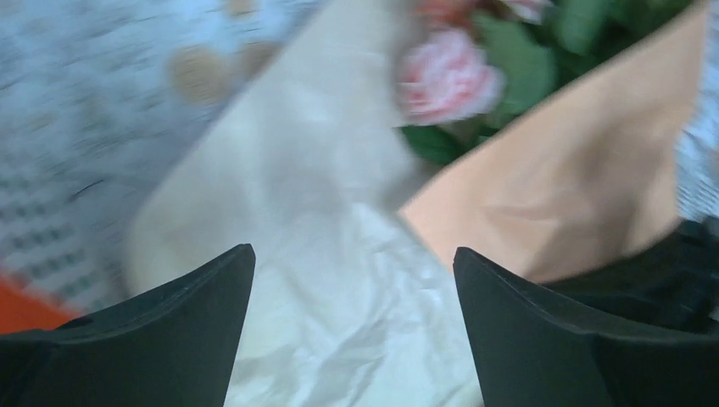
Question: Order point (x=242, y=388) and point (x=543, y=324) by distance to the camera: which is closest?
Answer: Point (x=543, y=324)

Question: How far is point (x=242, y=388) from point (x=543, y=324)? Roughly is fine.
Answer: 9 inches

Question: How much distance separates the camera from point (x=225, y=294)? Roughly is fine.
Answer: 5 inches

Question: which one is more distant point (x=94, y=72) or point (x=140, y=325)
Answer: Point (x=94, y=72)

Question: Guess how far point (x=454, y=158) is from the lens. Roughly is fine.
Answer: 10 inches

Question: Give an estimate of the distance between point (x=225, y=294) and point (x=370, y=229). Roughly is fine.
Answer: 6 inches

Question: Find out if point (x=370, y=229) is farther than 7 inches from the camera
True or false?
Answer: True

